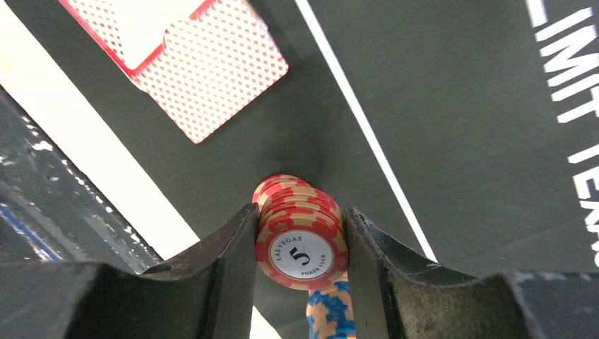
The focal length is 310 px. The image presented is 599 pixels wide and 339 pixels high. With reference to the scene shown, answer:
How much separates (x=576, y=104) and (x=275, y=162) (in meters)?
0.17

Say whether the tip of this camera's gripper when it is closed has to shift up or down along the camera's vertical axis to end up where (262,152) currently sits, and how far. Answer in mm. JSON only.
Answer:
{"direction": "up", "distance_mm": 39}

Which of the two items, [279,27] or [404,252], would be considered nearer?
[404,252]

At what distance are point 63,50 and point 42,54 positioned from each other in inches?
0.51

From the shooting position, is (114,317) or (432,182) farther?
(432,182)

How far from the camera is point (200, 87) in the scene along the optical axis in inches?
5.80

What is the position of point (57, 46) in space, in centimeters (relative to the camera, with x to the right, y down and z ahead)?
(-13.2, -6.7, 16.1)

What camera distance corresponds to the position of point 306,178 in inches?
7.29

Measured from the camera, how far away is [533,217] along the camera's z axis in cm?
18.9

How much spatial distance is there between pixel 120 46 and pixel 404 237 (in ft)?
0.62

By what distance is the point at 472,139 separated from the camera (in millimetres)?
171

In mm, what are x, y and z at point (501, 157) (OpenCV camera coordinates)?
(113, -9, 175)

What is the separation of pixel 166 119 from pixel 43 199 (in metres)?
0.10

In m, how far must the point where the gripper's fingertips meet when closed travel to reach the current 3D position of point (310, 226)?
0.04

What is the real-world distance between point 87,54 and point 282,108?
10.7 cm

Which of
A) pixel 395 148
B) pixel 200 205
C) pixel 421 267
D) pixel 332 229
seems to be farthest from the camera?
pixel 200 205

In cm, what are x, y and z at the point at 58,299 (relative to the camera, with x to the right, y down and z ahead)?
(-2.6, 1.3, 3.2)

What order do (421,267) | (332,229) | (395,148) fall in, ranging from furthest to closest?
1. (395,148)
2. (332,229)
3. (421,267)

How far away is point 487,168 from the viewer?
0.583ft

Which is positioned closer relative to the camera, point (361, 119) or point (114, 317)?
point (114, 317)

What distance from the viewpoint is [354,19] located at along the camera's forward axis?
0.15 m

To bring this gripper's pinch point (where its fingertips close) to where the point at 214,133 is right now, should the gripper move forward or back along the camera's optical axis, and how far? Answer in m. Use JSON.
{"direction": "forward", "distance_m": 0.028}

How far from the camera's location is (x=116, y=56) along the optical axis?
0.14 metres

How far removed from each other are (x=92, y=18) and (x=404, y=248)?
0.525 ft

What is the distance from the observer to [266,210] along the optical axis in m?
0.13

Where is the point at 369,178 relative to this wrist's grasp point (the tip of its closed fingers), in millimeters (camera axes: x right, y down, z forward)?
(40, -23, 35)

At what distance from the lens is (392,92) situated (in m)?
0.16
